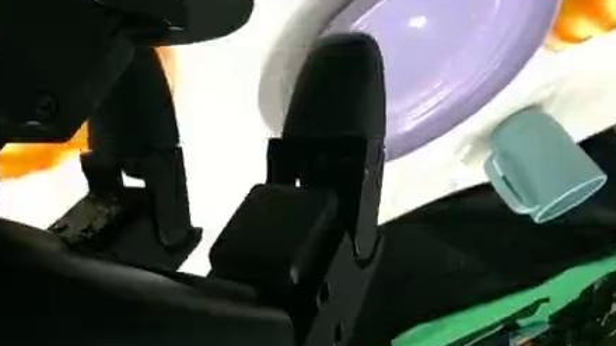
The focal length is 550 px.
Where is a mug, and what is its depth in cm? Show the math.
Position in the image: (543, 175)
Edge pixels: (498, 126), (574, 208)
Size in the image = sqrt((574 - 498)^2 + (208 - 126)^2) = 112 px
Actual size: about 11.1 cm
Distance = focal length * actual size / size in the image = 550 * 11.1 / 112 = 54.5 cm
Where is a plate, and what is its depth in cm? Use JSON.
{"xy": [459, 42], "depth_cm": 37.0}
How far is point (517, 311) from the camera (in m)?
1.126
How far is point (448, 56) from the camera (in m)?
0.379
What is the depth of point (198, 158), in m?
0.359
